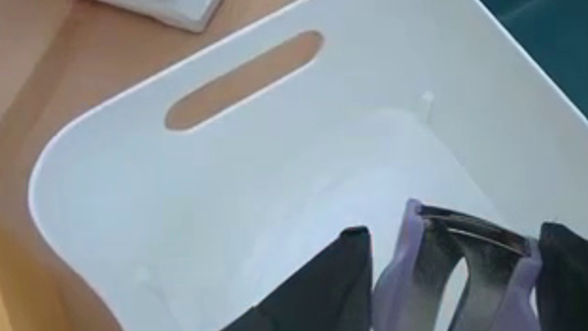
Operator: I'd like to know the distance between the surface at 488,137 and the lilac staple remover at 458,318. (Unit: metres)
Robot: 0.123 m.
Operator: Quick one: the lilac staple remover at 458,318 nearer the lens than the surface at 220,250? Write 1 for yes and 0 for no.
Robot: 1
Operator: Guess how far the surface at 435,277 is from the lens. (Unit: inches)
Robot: 4.1 in.
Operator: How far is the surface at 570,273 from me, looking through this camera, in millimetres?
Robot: 81 mm.
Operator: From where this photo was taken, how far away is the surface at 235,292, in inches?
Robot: 9.1 in.
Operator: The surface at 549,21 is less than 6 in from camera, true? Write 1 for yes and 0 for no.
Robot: 0
